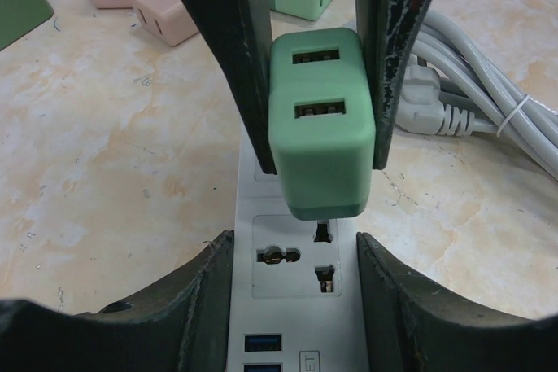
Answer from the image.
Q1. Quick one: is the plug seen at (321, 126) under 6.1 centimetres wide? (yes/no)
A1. yes

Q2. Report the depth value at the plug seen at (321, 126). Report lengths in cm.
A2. 8 centimetres

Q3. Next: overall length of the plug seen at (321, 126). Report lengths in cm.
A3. 5 centimetres

